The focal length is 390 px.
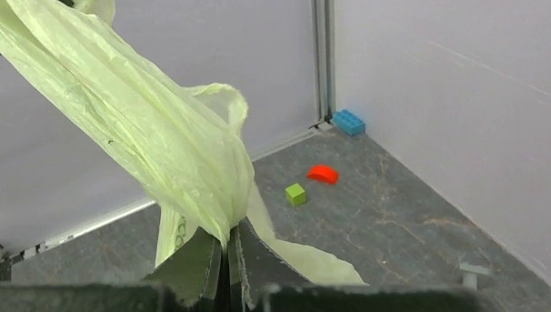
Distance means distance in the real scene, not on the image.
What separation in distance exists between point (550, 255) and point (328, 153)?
365 millimetres

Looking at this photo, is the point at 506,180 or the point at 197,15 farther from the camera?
the point at 197,15

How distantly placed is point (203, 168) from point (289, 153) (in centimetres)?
67.3

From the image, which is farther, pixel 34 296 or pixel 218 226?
pixel 218 226

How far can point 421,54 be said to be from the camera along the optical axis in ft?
1.928

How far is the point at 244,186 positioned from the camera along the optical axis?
0.118 m

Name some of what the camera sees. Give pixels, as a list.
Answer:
- film (119, 104)

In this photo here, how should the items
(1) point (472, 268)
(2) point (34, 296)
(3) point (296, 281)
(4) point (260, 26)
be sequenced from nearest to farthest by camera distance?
(2) point (34, 296) < (3) point (296, 281) < (1) point (472, 268) < (4) point (260, 26)

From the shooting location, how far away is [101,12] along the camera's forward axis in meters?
0.168

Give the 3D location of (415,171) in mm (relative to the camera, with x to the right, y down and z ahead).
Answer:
(236, 27, 698)

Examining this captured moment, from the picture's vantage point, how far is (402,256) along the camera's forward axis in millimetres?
582

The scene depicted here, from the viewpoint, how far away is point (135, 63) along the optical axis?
10.5cm

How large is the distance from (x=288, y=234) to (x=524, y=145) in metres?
0.332

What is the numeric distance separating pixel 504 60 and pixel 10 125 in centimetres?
69.9

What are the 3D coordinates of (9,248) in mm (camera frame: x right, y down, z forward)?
(-516, 180, 699)

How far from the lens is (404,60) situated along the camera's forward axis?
62.5 centimetres

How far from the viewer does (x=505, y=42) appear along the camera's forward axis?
18.44 inches

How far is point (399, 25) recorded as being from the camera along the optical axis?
1.984 feet
